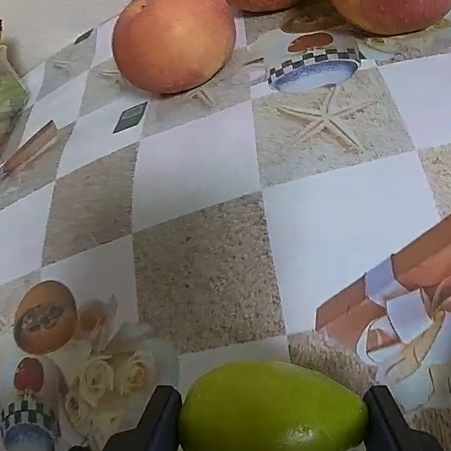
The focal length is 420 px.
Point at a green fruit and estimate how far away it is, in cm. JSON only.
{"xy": [256, 424], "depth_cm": 10.2}
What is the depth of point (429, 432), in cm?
12.9
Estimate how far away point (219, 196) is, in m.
0.181
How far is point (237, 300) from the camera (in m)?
0.166
